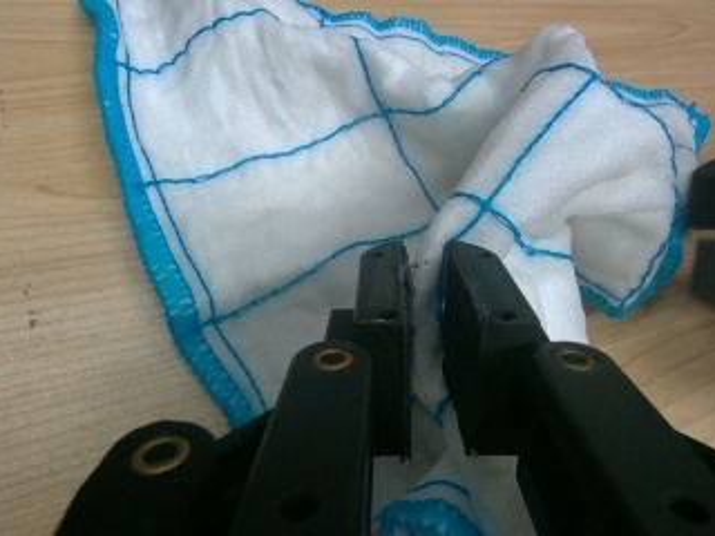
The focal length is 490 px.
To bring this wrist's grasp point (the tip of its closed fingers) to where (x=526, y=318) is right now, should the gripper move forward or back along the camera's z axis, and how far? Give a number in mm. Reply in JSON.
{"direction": "back", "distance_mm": 38}

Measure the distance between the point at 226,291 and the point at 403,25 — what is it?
14.1 cm

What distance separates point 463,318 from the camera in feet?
0.275

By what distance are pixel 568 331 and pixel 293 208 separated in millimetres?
85

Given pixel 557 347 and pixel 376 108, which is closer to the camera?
pixel 557 347

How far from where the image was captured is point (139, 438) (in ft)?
0.203

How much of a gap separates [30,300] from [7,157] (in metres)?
0.046

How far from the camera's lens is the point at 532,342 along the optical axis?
0.241ft

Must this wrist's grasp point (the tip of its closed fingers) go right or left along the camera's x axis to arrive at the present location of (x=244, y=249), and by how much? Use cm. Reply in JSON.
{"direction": "left", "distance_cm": 4.6}

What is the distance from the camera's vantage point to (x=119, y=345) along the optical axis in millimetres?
126

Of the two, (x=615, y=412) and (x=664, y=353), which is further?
(x=664, y=353)

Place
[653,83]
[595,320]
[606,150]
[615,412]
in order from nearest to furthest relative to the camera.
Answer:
1. [615,412]
2. [606,150]
3. [595,320]
4. [653,83]

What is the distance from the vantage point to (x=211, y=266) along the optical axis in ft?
0.420

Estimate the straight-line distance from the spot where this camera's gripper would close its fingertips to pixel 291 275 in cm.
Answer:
4.0

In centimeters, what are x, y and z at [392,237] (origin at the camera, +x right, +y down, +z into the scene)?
(1.1, -1.0, 15.6)

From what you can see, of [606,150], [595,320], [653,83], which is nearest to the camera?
[606,150]

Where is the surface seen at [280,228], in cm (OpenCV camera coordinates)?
(-2.2, -1.1, 14.3)

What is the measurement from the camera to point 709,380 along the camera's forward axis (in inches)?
6.41

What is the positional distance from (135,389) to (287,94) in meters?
0.105

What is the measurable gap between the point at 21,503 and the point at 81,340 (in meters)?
0.037

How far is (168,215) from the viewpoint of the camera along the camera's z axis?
0.137 meters

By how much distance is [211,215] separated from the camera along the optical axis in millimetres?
138

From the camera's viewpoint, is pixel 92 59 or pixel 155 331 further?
pixel 92 59

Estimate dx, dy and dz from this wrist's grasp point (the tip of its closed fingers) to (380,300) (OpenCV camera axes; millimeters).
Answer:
(-11, -2, -28)

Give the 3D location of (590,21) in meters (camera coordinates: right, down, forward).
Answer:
(0.124, -0.132, 0.251)

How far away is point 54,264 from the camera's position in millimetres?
131

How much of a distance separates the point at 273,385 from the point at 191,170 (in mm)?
70
